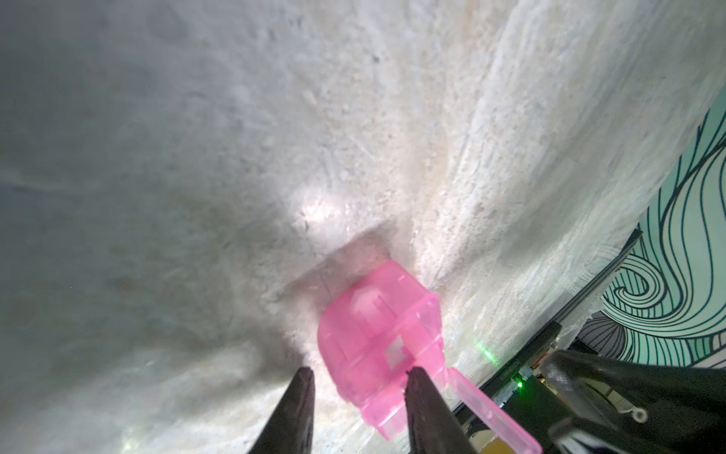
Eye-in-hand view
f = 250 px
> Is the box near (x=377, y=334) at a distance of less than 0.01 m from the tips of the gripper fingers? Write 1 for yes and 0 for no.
0
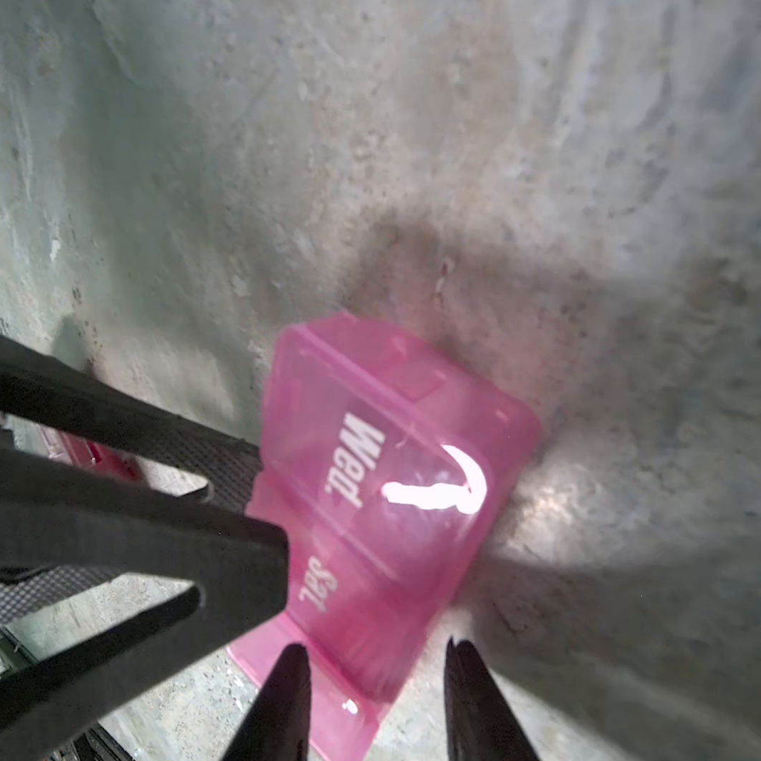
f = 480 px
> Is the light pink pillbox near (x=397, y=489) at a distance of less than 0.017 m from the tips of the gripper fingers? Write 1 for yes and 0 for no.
0
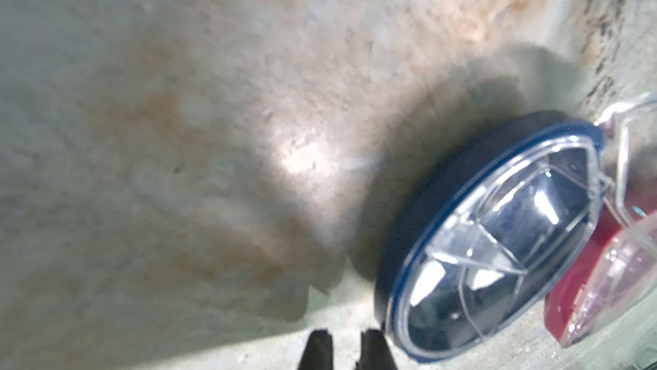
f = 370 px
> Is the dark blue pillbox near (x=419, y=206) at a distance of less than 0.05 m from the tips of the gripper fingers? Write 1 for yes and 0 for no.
1
